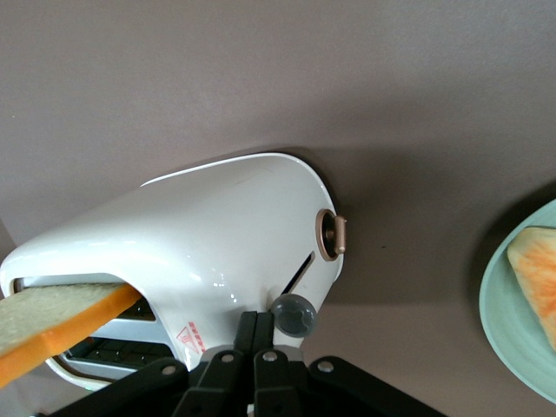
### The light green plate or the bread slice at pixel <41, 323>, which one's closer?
The bread slice.

